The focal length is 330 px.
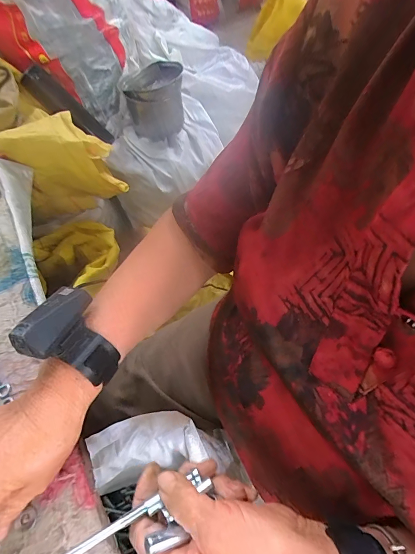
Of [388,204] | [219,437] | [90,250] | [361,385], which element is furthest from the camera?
[90,250]

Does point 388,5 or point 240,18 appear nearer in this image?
point 388,5

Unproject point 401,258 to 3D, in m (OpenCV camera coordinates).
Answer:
(0.098, -0.009, 0.167)

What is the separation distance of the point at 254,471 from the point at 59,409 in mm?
211

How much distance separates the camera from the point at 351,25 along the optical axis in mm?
189

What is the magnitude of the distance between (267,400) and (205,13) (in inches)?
100.93

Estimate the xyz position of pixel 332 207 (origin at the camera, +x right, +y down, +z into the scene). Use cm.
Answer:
(8.0, -4.4, 21.1)

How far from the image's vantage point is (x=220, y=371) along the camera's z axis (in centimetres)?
36.7

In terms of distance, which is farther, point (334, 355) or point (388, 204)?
point (334, 355)

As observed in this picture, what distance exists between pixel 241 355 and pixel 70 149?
17.96 inches

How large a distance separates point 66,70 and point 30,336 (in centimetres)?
77.3

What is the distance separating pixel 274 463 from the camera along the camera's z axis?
0.30 metres

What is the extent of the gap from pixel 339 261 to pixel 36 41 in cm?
82.6

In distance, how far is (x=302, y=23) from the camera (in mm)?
215

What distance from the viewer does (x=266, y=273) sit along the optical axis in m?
0.24

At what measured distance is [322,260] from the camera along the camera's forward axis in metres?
0.23

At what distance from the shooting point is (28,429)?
0.26 m

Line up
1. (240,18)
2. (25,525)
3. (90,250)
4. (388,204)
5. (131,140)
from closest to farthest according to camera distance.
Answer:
(388,204), (25,525), (90,250), (131,140), (240,18)

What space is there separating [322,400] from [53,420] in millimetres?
212

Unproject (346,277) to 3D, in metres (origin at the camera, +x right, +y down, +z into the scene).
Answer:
(0.088, 0.000, 0.209)

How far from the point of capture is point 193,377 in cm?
50.8

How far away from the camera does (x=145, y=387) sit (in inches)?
19.83
